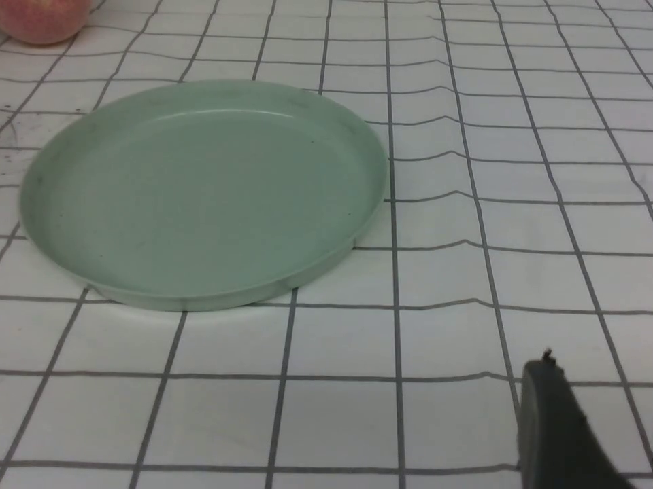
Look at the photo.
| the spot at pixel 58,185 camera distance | 0.34 m |
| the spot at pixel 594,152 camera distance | 0.37 m |
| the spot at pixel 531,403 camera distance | 0.10 m |
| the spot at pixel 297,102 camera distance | 0.39 m |
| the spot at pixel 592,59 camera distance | 0.46 m |
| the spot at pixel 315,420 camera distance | 0.24 m |
